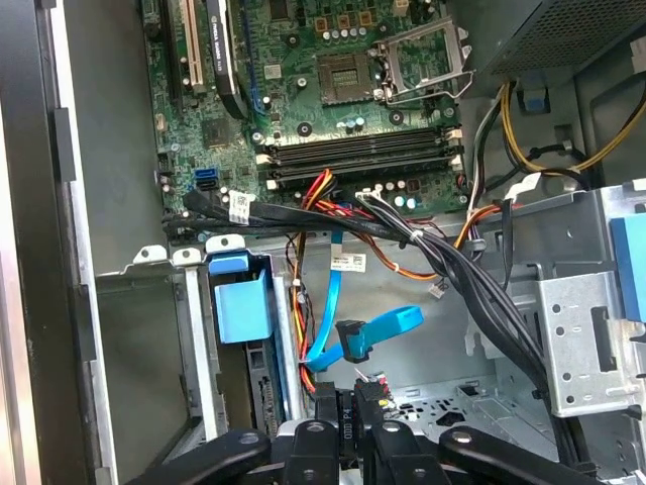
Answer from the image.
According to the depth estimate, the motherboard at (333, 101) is 0.32 meters from the camera.
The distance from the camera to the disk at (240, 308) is 0.18 meters.
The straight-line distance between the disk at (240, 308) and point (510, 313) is 0.15 meters.
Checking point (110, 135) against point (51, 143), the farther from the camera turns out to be point (110, 135).
